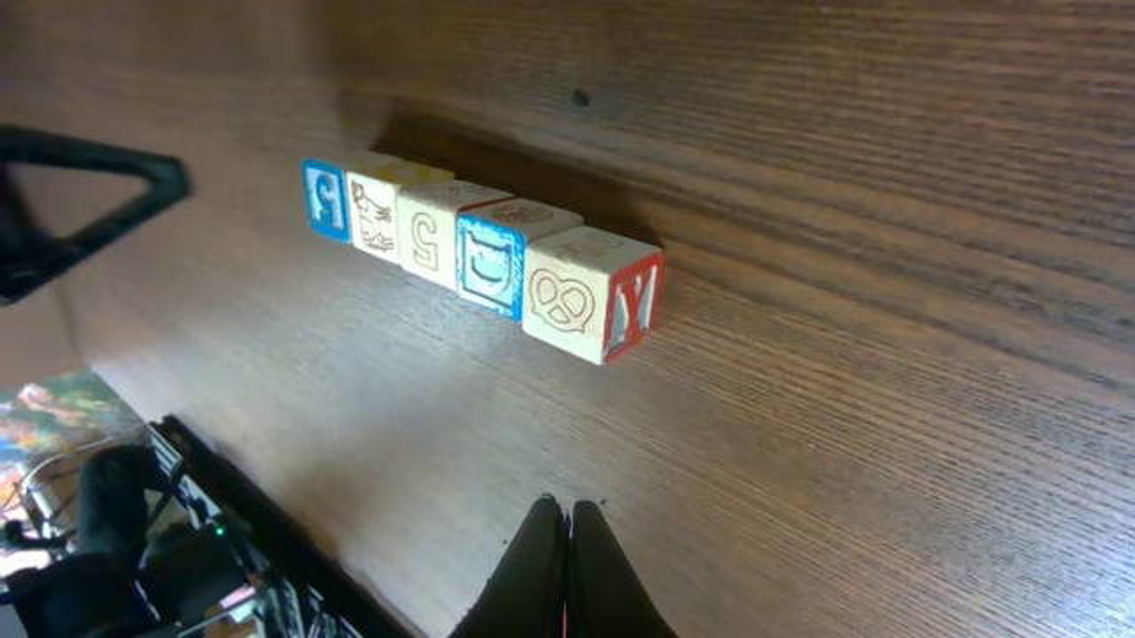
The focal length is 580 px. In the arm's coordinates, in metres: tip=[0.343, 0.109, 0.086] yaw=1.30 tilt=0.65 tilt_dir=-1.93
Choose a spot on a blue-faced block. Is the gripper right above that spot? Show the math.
Blue-faced block: at (499, 227)
Spot straight below the gripper: (765, 342)
Error right in the image ≈ -0.075 m
Error up in the image ≈ 0.029 m
Image right, in the arm's axes = (cos(yaw), sin(yaw)) = (cos(1.30), sin(1.30)) = (0.267, 0.964)
Image up, in the arm's axes = (-sin(yaw), cos(yaw)) = (-0.964, 0.267)
Move = error right × image right + error up × image up = -0.075 × (0.267, 0.964) + 0.029 × (-0.964, 0.267) = (-0.048, -0.065) m
Goal = tip + move = (0.343, 0.109) + (-0.048, -0.065) = (0.295, 0.044) m
Distance to move = √((-0.048)² + (-0.065)²) = 0.081 m
Lined up (within 0.02 m)? 0.081 ≥ 0.02, so no
